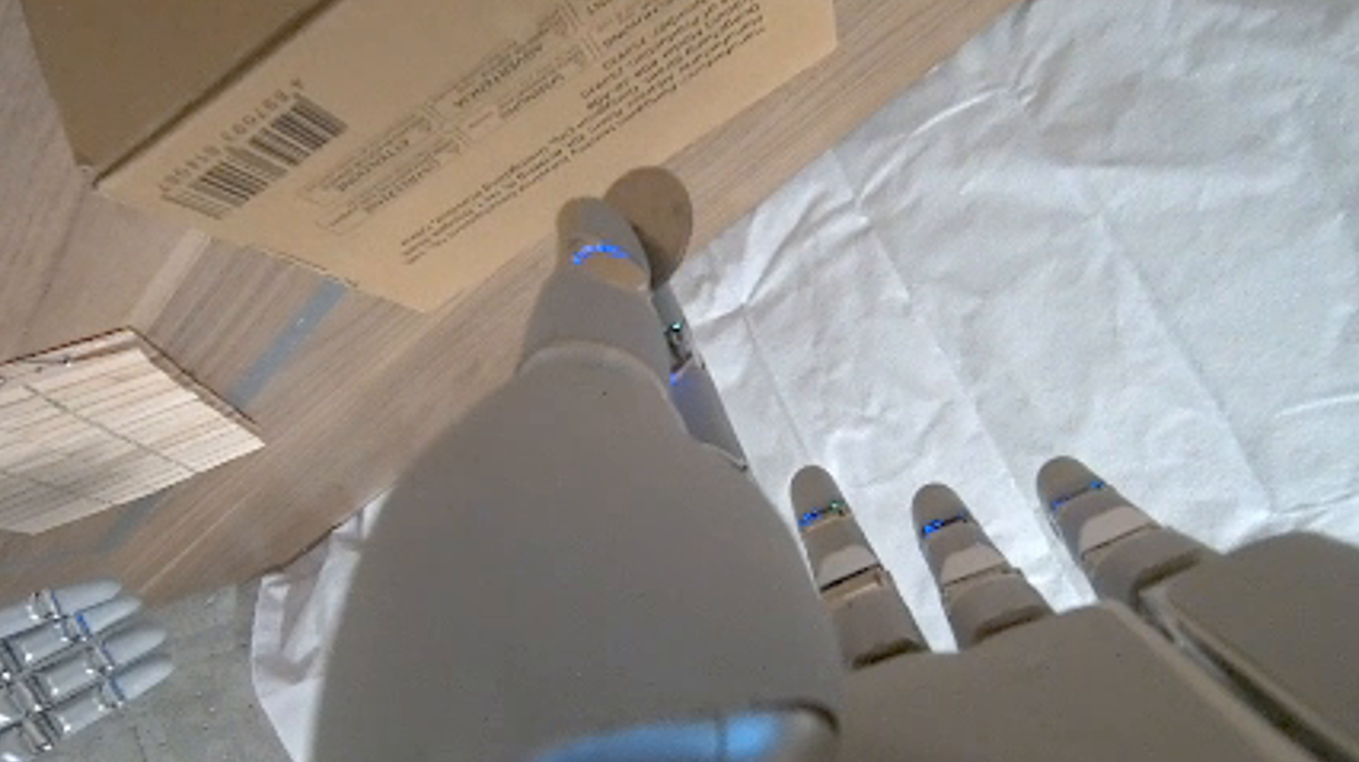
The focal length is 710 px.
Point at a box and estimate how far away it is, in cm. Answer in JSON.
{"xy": [371, 62], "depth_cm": 18.7}
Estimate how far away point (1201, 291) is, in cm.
41.1
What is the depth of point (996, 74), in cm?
45.9
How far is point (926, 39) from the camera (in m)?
0.439
